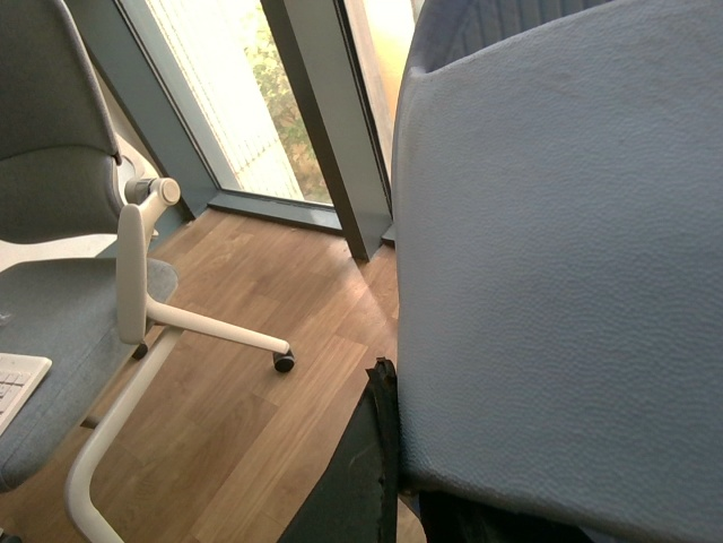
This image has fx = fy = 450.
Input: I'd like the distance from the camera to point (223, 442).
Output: about 0.905 meters
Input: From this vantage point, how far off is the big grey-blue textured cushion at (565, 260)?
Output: about 0.061 meters
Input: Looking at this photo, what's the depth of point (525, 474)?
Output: about 0.060 meters
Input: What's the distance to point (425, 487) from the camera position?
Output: about 0.068 meters
